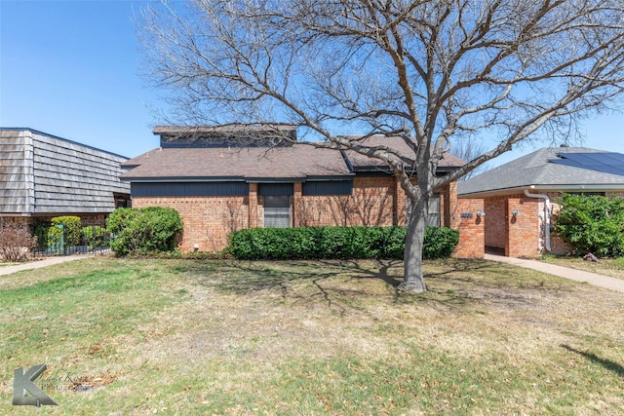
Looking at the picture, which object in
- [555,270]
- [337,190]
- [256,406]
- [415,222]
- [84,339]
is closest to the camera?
[256,406]

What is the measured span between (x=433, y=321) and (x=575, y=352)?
173cm

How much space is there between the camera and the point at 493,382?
10.7 feet

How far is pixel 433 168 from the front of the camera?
23.2 feet

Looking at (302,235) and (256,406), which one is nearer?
(256,406)

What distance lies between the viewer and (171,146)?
1527 cm

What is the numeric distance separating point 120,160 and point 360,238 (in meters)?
16.4

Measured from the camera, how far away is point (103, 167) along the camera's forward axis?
17.5 m

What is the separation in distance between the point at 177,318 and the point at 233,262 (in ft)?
17.9

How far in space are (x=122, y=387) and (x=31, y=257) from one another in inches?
459

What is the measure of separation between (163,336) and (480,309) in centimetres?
518

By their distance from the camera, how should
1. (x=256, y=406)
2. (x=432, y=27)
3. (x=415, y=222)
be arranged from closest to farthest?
(x=256, y=406), (x=432, y=27), (x=415, y=222)

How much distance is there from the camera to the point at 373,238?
1076cm

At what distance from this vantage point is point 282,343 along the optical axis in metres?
4.22

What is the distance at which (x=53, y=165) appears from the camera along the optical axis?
45.4 ft

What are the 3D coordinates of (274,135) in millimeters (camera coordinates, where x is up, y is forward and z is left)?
(1652, 7320, 860)

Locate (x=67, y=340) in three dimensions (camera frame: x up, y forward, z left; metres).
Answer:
(-1.80, 4.33, 3.31)

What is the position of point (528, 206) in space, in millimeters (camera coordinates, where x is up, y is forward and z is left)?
(71, 11703, -7942)

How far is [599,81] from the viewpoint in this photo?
5766mm

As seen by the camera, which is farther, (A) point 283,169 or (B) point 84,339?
(A) point 283,169

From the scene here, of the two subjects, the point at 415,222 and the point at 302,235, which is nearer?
the point at 415,222

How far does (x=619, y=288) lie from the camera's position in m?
7.13

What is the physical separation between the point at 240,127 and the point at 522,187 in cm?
1040
